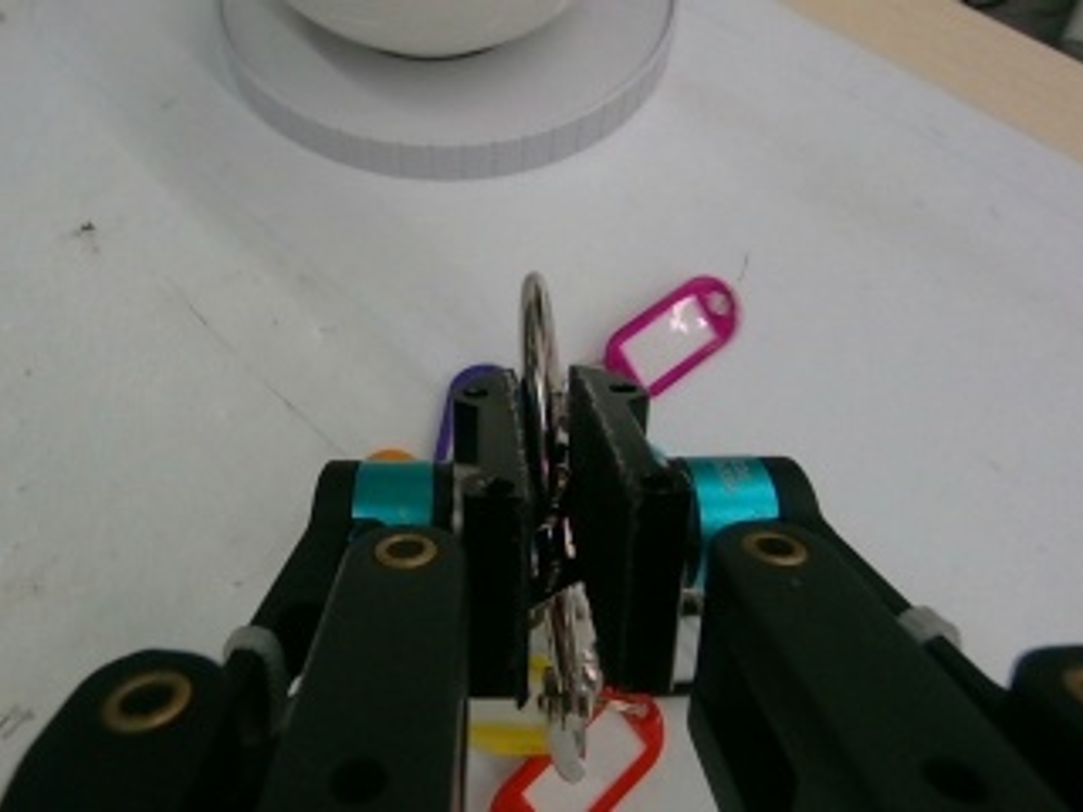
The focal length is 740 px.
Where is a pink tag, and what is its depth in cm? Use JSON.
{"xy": [675, 336], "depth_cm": 21.8}
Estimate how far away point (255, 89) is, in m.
0.249
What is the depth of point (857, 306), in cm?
22.3
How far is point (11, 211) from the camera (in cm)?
23.8
